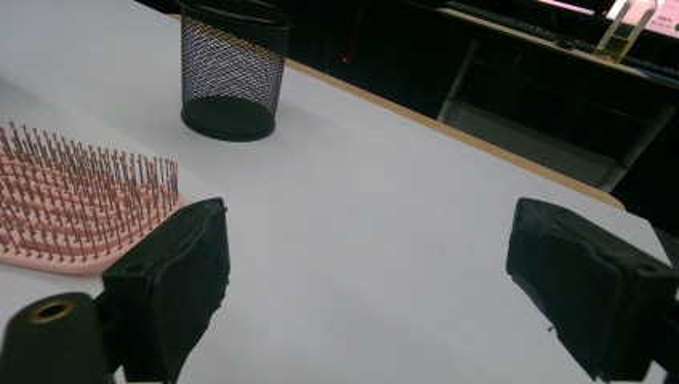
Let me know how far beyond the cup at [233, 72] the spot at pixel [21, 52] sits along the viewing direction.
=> 6.9 cm
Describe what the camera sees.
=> A light-coloured tabletop holds a few everyday items, seen between the two dark jaws of a gripper. A pink item with many thin bristles and an empty-looking black mesh container rest on it. Beyond the table's edge, the background is dark, with part of a lit screen showing.
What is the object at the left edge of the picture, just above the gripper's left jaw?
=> A pink hairbrush
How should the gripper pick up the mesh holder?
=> Gently grip it around its sides
